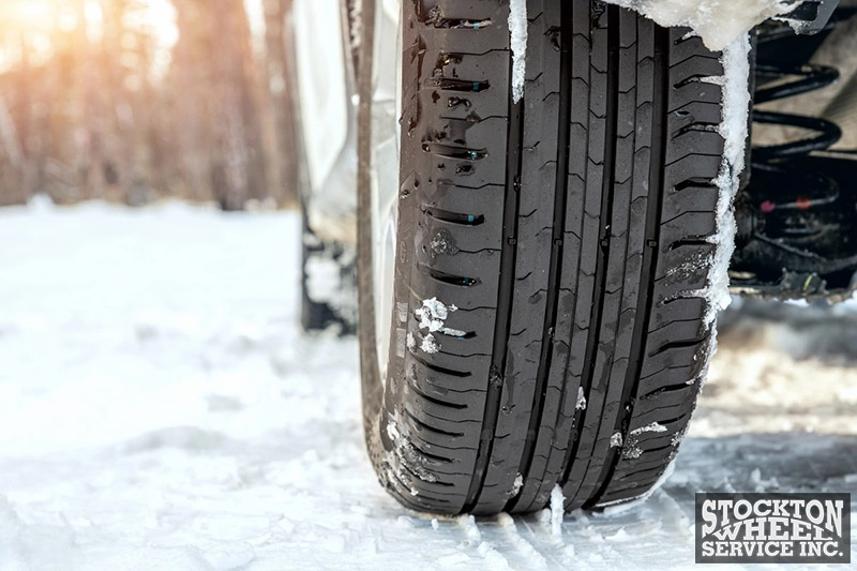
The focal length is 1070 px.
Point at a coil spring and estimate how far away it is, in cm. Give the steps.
Location: (784, 89)
Edges: (780, 25), (799, 205)
Apparent size = sqrt((799 - 780)^2 + (205 - 25)^2) = 181 px
Real size ≈ 15.0 cm
Distance = focal length * real size / apparent size = 1070 * 15.0 / 181 = 88.7 cm
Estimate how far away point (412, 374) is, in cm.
71.7
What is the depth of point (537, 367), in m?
0.71
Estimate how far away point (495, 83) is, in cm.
66.6
